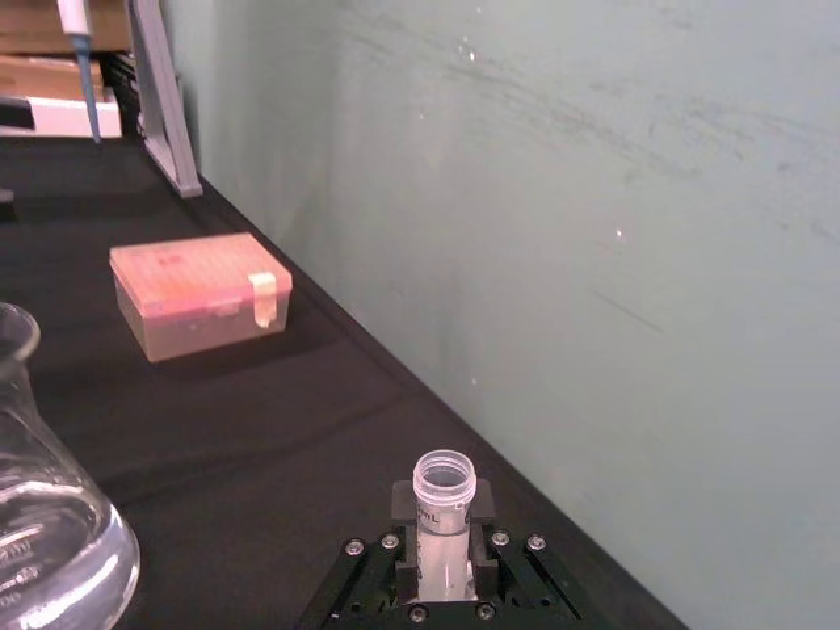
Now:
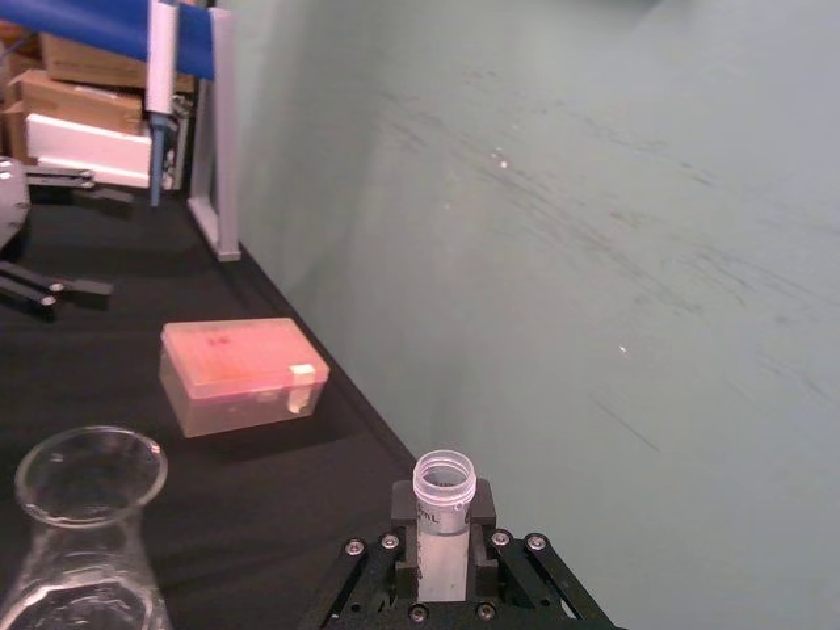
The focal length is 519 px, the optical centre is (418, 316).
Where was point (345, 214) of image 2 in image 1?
[322, 146]
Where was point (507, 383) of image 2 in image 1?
[506, 291]
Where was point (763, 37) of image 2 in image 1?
out of view
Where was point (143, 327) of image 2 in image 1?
[98, 265]
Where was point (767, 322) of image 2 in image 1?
[769, 172]
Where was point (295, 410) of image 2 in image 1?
[265, 324]
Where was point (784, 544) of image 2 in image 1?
[805, 406]
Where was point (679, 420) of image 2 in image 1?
[685, 297]
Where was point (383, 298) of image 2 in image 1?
[372, 227]
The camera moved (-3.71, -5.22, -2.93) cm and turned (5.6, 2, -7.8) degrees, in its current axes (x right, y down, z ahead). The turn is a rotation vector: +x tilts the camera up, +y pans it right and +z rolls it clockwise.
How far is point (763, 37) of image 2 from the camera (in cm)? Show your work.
Match in image 1: out of view, so can't triangulate
Depth by eye ≈ 55.1 cm
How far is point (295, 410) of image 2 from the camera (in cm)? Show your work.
Match in image 1: (265, 324)
Lens distortion: small
Without the rotation = (265, 324) rotated by (-5.6, -2, 7.8) degrees = (241, 353)
Shift in y = 353 - 410 = -57 px
Pixels from centre = 353 - 316 = 37 px
Depth = (focal length * move down - pixels from centre * move ahead) / shift = (519 * (-5.22) - 37 * (-2.93)) / (-57) = (-2709.18 - (-108.41)) / (-57) = -2600.77 / (-57) = 45.6 cm
